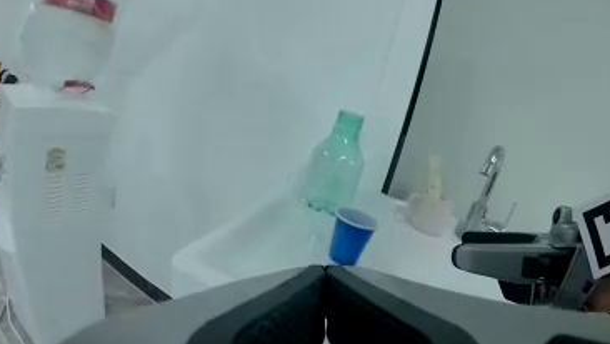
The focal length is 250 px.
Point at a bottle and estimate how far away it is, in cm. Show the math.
Position in the image: (334, 171)
Edges: (312, 155), (362, 169)
Apparent size = √((362 - 312)² + (169 - 155)²) = 52 px
Physical size ≈ 12.0 cm
Depth = focal length × physical size / apparent size = 250 × 12.0 / 52 = 57.7 cm
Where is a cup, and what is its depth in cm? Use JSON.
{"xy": [352, 229], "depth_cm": 36.1}
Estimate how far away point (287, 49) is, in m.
0.748
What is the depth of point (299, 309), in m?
0.082
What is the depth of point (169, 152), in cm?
85.9
